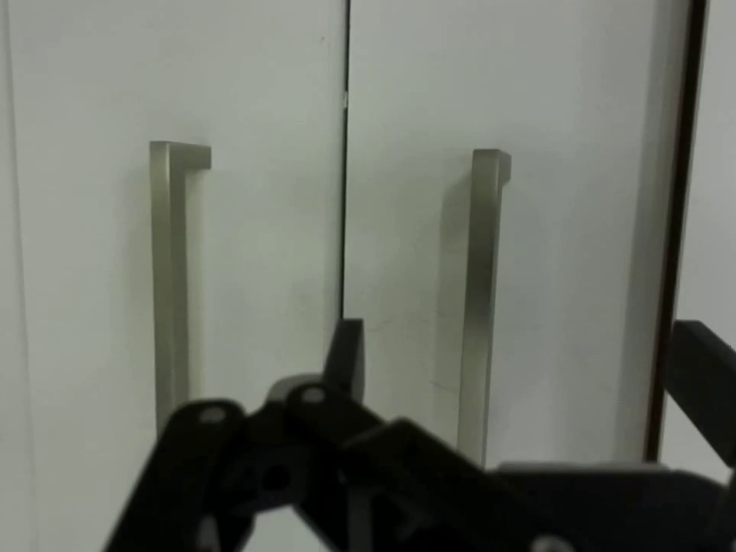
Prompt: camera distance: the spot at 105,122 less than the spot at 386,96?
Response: No.

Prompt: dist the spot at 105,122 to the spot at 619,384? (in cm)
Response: 32.1 centimetres

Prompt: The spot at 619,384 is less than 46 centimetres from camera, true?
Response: Yes.

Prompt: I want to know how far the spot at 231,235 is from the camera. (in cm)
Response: Depth: 32.1 centimetres.

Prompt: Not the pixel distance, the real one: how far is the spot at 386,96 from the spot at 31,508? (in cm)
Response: 39.8 centimetres

